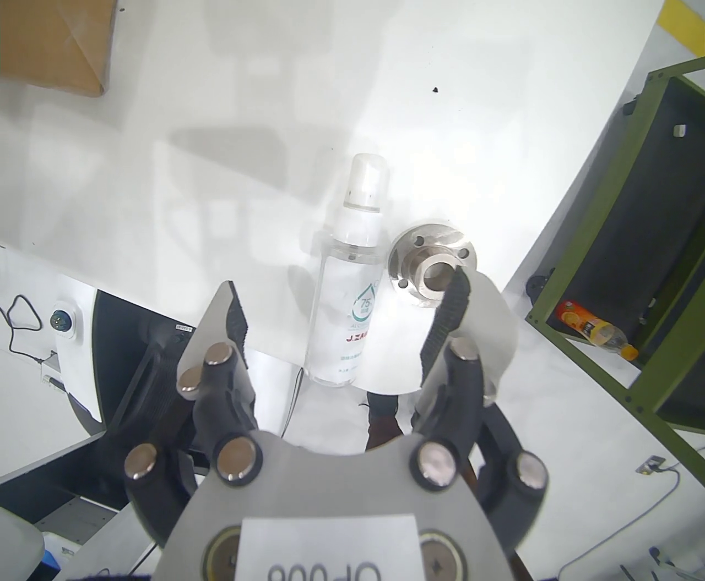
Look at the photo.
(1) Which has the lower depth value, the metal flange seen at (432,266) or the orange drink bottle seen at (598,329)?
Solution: The metal flange.
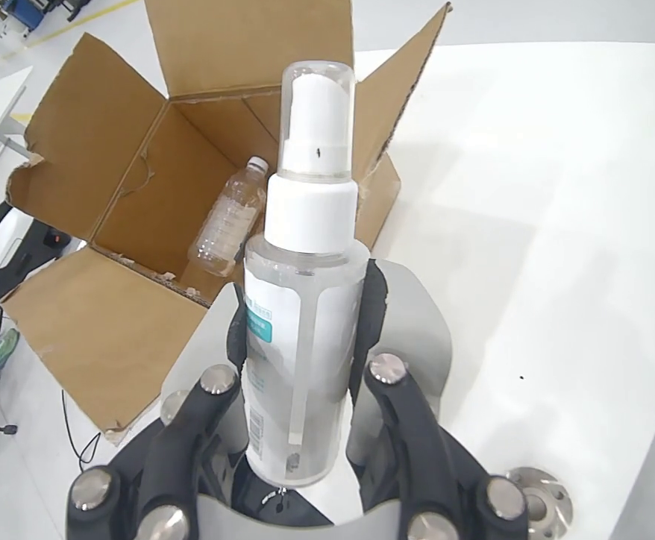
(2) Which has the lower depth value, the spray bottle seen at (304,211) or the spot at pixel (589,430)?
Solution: The spray bottle seen at (304,211).
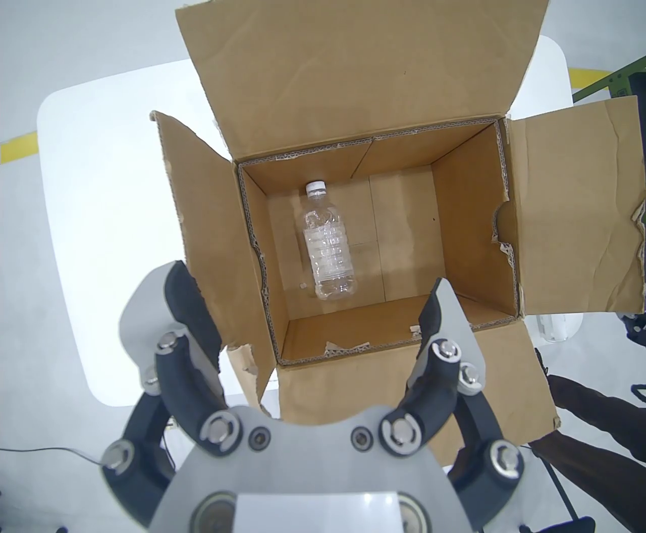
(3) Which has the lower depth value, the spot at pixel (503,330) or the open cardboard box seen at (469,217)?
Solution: The spot at pixel (503,330).
